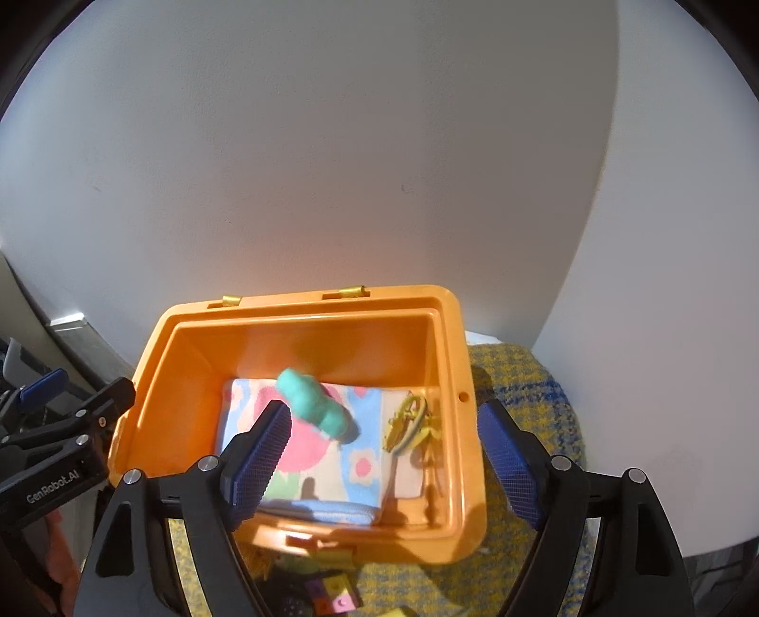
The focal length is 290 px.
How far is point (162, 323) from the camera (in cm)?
24.3
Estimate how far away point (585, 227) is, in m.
0.26
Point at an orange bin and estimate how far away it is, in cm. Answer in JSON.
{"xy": [303, 327], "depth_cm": 24.8}
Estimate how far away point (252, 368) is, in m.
0.31
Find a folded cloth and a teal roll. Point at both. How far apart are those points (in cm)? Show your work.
Folded cloth: at (328, 455), depth ≈ 27.3 cm
Teal roll: at (312, 404), depth ≈ 26.6 cm
Gap across the image ≈ 5.9 cm
Depth gap = 27.3 - 26.6 = 0.7 cm
Distance = √(gap across the image² + depth gap²) = √(5.9² + 0.7²) = 5.9 cm
